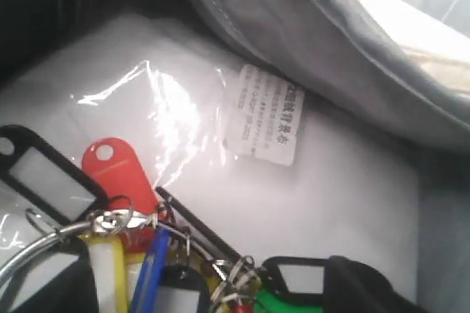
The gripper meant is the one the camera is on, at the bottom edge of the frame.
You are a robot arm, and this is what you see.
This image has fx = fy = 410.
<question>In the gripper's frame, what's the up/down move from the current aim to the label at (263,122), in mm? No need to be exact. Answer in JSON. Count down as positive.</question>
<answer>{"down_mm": -32}</answer>
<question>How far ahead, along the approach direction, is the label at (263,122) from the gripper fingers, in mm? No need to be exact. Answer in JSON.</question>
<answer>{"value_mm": 86}</answer>
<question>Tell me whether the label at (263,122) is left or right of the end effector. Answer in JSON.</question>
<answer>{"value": "right"}</answer>
